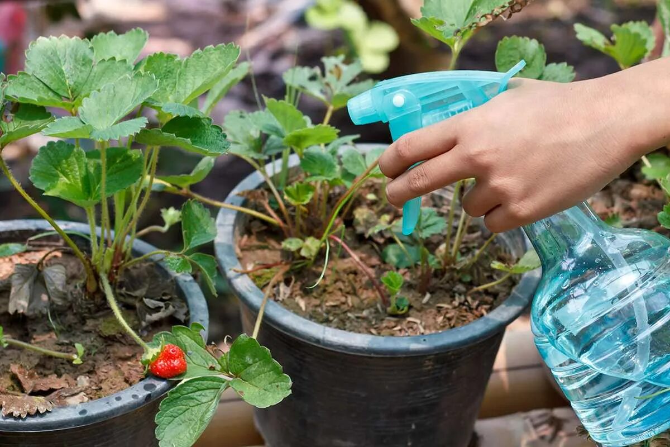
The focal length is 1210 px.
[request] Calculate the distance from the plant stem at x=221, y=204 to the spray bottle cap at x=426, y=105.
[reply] The distance is about 20.5 cm.
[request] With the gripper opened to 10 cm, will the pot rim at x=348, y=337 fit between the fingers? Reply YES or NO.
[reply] NO.
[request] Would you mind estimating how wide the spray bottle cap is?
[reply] Looks like 10.0 cm.
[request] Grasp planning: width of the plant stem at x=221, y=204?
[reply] Close to 0.3 cm.
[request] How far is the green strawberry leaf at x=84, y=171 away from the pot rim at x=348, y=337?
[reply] 19.2 cm
